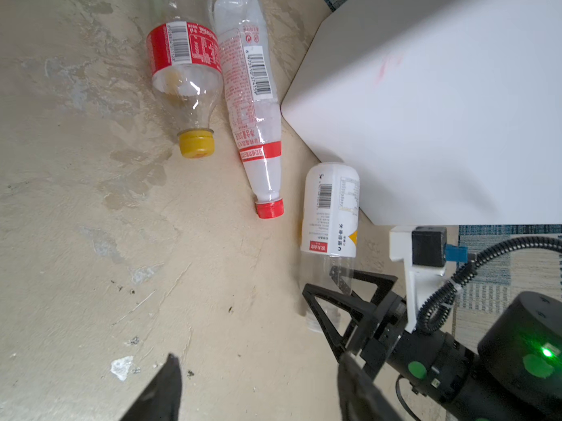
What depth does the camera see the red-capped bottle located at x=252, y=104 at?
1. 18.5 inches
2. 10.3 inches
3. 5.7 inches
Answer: 2
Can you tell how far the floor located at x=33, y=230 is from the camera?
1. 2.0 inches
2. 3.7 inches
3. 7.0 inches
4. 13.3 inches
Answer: 3
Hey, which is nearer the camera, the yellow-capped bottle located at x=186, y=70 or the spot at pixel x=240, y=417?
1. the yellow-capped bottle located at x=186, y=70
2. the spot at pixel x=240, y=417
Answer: 1
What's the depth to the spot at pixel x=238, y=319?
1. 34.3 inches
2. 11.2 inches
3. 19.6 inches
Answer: 2
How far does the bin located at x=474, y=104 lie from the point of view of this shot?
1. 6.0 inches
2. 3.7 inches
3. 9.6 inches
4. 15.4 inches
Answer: 3
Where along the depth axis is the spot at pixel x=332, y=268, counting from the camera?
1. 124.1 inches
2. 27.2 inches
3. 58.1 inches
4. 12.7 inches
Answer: 4
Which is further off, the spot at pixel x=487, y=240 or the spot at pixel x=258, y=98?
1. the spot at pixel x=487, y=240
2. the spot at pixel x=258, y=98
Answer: 1
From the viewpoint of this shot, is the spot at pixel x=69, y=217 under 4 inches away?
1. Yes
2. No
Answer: 2
